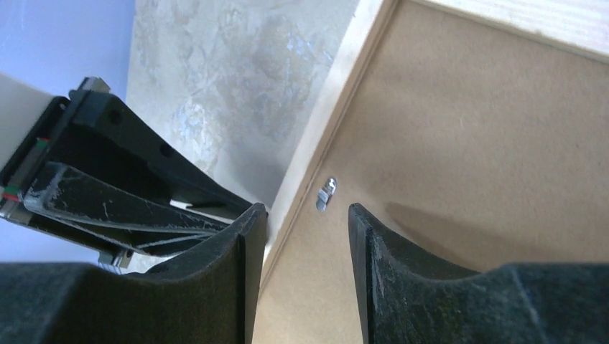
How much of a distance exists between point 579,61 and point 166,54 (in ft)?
1.265

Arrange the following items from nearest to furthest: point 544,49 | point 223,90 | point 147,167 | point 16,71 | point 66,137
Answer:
1. point 544,49
2. point 66,137
3. point 147,167
4. point 223,90
5. point 16,71

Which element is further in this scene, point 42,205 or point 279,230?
point 279,230

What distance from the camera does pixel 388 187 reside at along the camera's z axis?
0.157 meters

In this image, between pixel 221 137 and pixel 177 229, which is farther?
pixel 221 137

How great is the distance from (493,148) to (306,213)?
114mm

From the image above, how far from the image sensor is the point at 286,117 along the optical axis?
0.724ft

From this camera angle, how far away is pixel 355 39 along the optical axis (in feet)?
0.510

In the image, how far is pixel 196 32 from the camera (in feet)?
1.021

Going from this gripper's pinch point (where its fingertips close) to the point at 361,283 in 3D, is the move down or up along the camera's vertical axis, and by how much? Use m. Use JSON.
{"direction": "down", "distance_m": 0.024}

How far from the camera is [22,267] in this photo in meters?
0.035

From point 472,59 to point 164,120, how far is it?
0.353 metres

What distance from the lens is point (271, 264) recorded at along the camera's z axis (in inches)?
8.92

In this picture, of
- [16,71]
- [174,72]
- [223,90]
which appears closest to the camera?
[223,90]

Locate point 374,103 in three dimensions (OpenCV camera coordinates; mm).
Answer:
(33, -38, 160)

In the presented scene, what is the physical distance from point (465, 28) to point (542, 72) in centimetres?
3.5

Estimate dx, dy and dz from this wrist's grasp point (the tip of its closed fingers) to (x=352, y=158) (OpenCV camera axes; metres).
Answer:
(0.025, -0.025, 0.023)

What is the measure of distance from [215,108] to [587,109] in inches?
10.44

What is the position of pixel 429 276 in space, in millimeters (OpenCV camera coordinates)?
(25, 21, 65)

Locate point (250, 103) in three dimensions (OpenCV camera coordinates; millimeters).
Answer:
(-48, -60, 251)

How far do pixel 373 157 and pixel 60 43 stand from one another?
1.671ft

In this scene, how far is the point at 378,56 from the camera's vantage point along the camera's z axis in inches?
6.23

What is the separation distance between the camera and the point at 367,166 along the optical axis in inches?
6.53

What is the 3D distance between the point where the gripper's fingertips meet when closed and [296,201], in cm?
5.0

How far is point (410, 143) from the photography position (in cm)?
14.8

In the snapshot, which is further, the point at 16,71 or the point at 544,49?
the point at 16,71

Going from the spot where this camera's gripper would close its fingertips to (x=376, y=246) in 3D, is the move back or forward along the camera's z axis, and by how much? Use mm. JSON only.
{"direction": "back", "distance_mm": 59}
